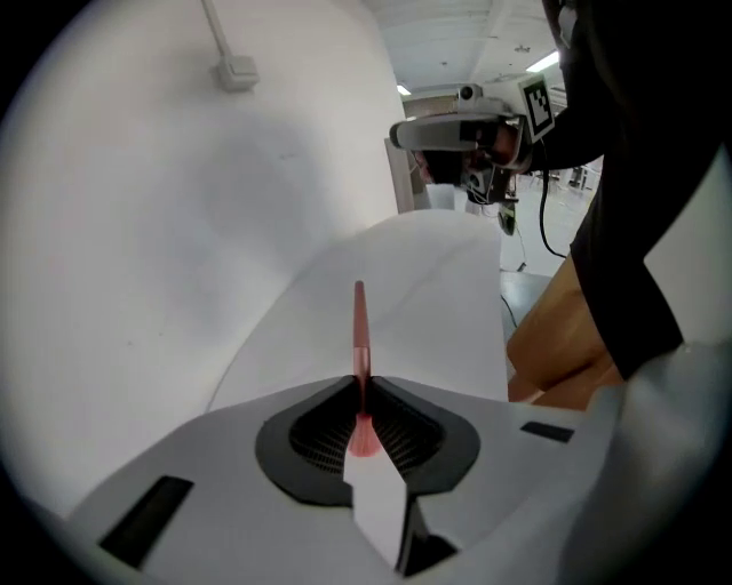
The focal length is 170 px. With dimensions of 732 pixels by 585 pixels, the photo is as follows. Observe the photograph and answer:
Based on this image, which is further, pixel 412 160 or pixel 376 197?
pixel 412 160

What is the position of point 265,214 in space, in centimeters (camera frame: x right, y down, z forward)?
(-25.5, -20.8, 39.5)

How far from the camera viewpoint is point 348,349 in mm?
316

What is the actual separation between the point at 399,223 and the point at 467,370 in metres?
0.537

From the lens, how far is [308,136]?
44.7cm

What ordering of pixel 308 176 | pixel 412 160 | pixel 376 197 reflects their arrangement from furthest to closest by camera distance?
pixel 412 160
pixel 376 197
pixel 308 176

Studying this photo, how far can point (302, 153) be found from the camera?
1.473 feet

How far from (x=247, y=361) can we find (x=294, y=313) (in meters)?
0.162

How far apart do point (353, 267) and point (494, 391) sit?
1.379ft

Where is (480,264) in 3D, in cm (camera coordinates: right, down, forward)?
(29.2, -7.1, 37.6)

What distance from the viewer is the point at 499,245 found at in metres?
0.408

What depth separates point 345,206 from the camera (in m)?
0.710

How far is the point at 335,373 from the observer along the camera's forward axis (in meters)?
0.289

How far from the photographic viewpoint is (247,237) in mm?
363

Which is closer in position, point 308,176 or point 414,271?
point 414,271

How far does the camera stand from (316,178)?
528 millimetres

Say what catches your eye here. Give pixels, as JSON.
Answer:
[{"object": "thin pink stick", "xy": [361, 326]}]

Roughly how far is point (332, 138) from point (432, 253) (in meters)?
0.606
